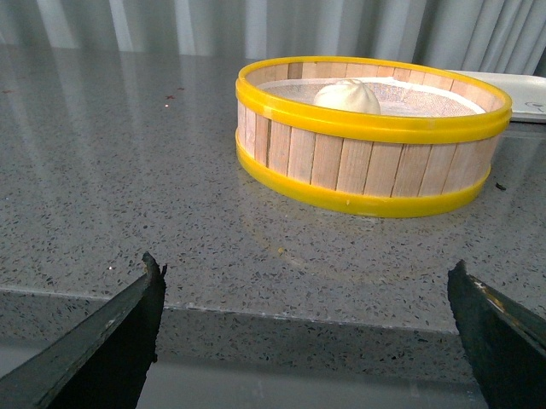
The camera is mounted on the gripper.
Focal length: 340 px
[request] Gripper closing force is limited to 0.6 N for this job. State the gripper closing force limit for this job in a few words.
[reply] 0.6 N
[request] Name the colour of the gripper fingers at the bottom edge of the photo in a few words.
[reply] Black or very dark
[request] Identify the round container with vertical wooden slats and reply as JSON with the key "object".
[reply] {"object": "steamer basket"}
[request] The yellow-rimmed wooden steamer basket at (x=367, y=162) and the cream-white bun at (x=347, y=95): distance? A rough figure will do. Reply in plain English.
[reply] My estimate is 87 mm.
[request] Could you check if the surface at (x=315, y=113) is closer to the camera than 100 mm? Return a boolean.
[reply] False
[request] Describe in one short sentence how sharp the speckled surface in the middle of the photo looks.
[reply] The speckled surface in the middle looks fairly sharp.
